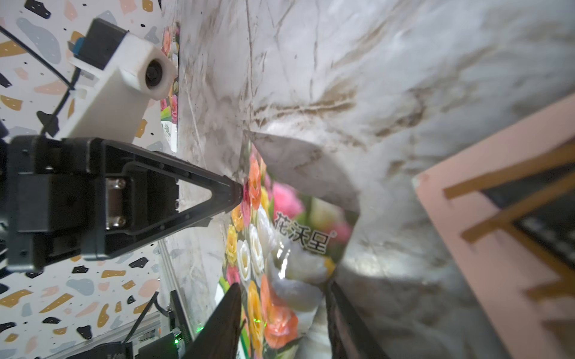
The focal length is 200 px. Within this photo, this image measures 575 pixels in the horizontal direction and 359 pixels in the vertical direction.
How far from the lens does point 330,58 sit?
9.0cm

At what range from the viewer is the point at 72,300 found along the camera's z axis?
0.491 meters

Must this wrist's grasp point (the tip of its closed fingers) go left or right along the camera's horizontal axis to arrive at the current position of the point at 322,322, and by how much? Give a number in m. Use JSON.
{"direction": "right", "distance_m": 0.019}

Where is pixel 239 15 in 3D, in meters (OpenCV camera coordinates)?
(-0.033, -0.112, 0.149)

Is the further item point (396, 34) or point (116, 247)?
point (116, 247)

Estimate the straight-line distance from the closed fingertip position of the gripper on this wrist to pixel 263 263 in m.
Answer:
0.022

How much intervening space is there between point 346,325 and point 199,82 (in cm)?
24.1

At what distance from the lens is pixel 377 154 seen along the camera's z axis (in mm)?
76

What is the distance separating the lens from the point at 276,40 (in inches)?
4.64

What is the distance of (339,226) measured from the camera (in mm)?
85

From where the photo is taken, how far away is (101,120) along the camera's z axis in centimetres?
13.7

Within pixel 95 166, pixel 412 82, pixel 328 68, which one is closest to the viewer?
pixel 412 82

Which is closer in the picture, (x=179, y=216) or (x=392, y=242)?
(x=392, y=242)

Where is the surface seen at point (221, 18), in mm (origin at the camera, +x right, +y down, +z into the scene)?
(-53, -128, 172)

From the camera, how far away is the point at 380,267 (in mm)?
77

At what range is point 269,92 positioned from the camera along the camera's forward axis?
0.125 metres

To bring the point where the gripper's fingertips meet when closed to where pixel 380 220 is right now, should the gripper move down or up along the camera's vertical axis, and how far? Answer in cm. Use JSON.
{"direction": "up", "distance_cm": 3.6}

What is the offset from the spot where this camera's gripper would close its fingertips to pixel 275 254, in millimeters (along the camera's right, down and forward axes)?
(-5, -15, 6)

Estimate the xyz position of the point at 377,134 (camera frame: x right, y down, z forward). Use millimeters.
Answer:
(35, -15, 75)

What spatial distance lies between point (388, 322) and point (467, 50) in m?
0.087

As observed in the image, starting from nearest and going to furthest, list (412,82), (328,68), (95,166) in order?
1. (412,82)
2. (328,68)
3. (95,166)

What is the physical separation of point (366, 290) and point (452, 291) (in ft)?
0.098

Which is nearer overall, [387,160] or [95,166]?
[387,160]

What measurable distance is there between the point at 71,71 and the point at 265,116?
48.5 cm

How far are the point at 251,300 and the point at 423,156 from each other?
12.7 centimetres

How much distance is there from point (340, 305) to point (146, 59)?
17.8 cm

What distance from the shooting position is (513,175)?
0.049 meters
